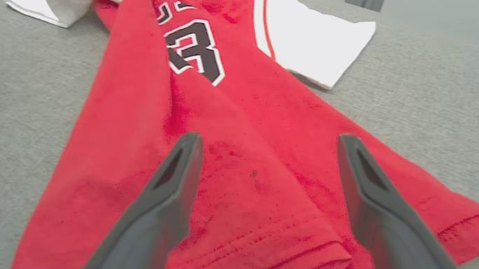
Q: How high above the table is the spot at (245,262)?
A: 1.7 cm
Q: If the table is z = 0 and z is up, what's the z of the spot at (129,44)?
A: 3.4 cm
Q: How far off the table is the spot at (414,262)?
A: 10.8 cm
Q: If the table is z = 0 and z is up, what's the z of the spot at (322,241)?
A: 2.8 cm
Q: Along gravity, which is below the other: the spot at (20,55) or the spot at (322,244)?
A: The spot at (20,55)
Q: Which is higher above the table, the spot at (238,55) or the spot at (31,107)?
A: The spot at (238,55)
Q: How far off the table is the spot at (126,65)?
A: 3.1 cm
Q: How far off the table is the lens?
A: 17.4 cm
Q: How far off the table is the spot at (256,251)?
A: 2.0 cm
